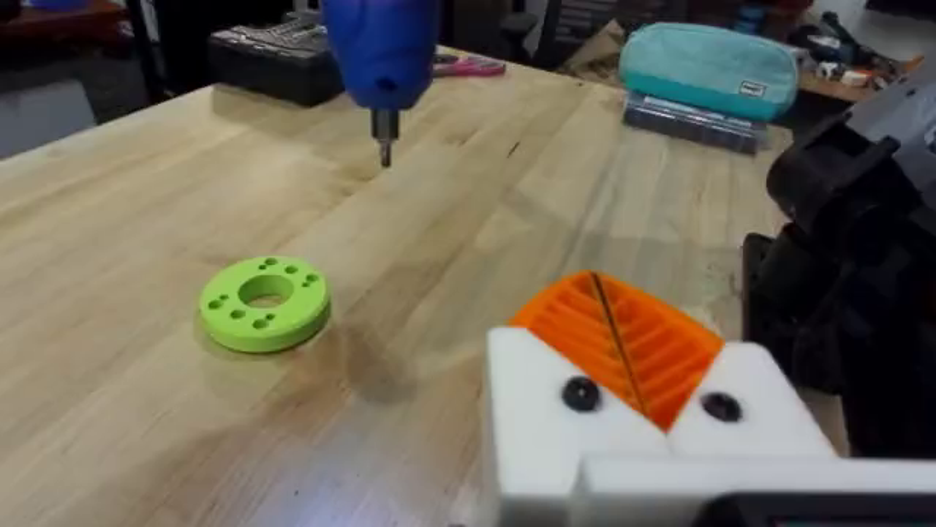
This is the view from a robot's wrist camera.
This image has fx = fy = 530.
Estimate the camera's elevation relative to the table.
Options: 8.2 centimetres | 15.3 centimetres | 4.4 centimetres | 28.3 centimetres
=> 28.3 centimetres
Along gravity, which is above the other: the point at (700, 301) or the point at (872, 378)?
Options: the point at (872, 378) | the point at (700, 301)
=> the point at (872, 378)
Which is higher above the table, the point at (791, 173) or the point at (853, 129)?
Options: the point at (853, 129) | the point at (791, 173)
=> the point at (853, 129)
